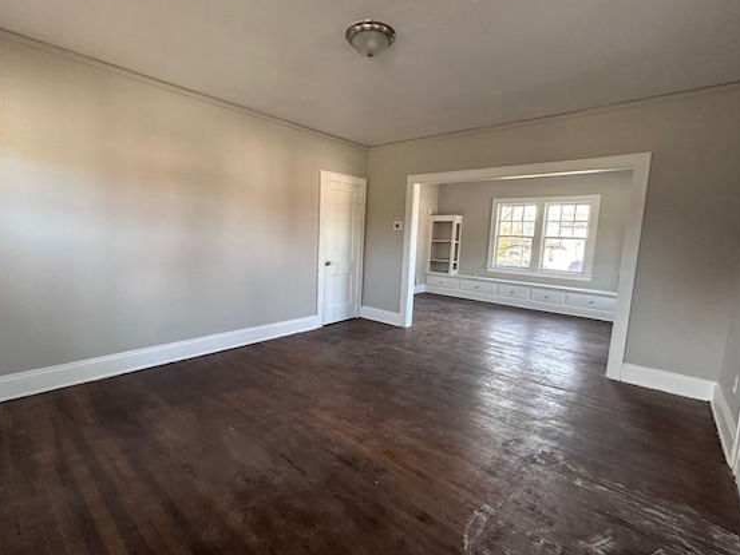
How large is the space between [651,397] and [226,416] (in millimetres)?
3769

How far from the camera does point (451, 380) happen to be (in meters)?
3.56

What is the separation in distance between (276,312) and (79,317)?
82.8 inches

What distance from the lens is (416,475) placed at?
2131 millimetres

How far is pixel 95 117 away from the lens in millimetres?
2897

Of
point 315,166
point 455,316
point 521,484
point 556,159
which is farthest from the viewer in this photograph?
point 455,316

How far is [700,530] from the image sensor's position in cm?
187

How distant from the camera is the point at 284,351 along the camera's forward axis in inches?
163

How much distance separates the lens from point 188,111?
3.48m

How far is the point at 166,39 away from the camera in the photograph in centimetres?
251

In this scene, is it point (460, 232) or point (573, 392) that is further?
point (460, 232)

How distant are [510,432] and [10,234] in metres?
4.06

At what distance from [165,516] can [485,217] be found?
7.57m

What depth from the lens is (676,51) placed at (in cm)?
259

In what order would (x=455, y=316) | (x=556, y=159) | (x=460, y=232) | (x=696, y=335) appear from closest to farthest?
(x=696, y=335) < (x=556, y=159) < (x=455, y=316) < (x=460, y=232)

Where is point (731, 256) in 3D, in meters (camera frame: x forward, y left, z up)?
(3.22, -3.11, 0.18)

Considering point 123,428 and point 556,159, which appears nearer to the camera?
point 123,428

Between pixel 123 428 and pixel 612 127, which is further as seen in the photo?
pixel 612 127

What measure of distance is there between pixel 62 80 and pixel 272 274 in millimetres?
2651

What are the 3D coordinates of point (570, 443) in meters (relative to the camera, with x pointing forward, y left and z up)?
(2.57, -1.41, -1.17)

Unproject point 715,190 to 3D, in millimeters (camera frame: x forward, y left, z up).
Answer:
(3260, -3009, 760)

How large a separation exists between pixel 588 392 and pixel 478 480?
194 cm

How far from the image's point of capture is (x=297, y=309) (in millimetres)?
4880
